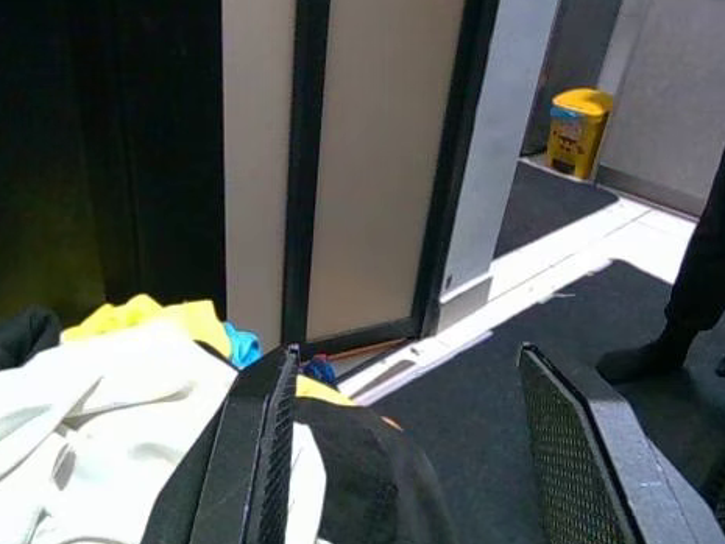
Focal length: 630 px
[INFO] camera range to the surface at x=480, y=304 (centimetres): 146.0
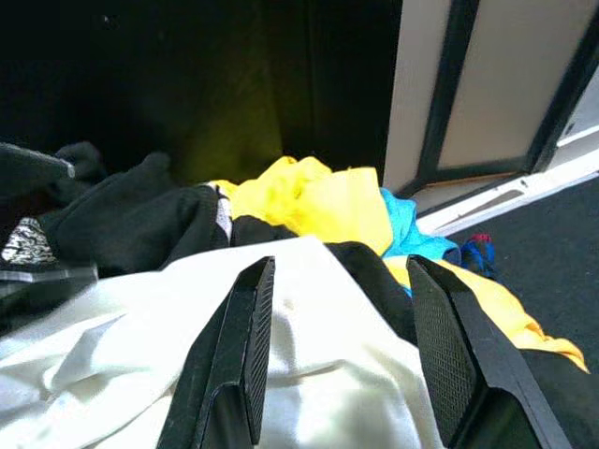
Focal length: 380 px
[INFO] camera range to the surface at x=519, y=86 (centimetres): 84.3
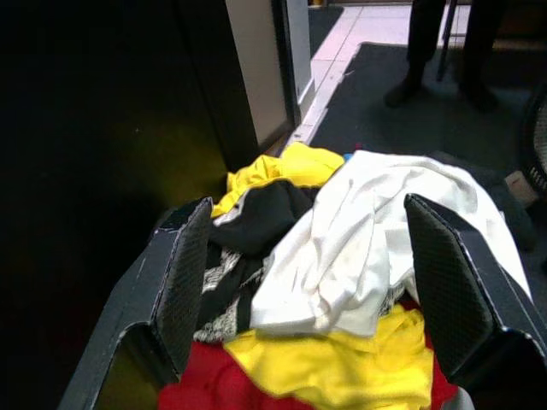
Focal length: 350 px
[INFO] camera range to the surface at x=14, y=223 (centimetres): 24.0
